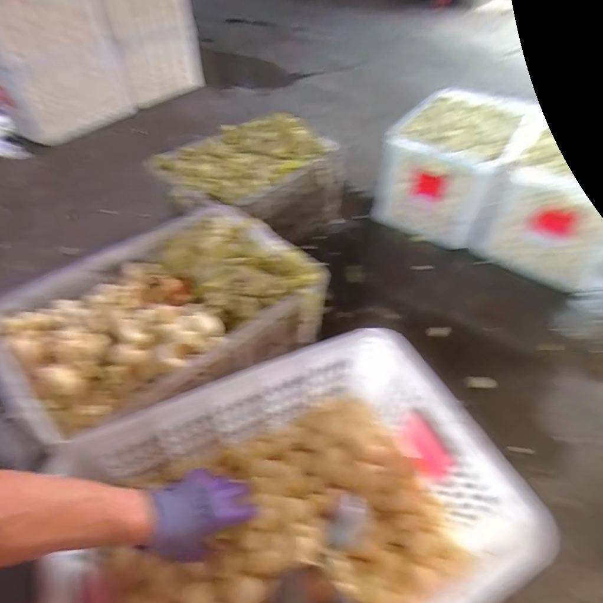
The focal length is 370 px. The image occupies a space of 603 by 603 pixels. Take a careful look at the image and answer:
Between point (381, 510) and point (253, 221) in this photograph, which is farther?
point (253, 221)

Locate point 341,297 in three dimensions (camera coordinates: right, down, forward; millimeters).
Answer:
(117, -11, 1068)

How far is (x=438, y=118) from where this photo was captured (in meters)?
1.21

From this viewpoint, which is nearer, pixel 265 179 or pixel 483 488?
pixel 483 488

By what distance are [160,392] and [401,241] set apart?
97.4 cm

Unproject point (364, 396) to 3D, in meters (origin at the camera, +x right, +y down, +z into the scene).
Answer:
(0.119, 0.181, 0.701)

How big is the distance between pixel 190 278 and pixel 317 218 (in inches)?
24.34

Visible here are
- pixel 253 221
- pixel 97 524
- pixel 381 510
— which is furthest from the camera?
pixel 253 221

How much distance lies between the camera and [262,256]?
0.78 meters

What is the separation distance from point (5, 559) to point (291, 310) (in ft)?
1.54

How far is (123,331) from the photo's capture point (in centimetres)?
64.5

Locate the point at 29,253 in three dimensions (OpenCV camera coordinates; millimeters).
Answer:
(-889, -157, 1208)

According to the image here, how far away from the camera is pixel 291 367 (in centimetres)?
58.9

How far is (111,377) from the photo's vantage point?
595mm

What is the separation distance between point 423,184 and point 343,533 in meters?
1.00

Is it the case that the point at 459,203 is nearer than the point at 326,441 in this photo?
No

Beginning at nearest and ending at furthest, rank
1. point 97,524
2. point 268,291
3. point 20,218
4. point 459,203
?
1. point 97,524
2. point 268,291
3. point 459,203
4. point 20,218

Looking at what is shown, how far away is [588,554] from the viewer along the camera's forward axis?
2.121 ft

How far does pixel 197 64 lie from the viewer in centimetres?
214.8

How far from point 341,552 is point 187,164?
986 mm

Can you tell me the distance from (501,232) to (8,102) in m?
2.38

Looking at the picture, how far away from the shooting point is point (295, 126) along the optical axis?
118.7 centimetres

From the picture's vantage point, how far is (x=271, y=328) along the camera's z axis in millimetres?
653
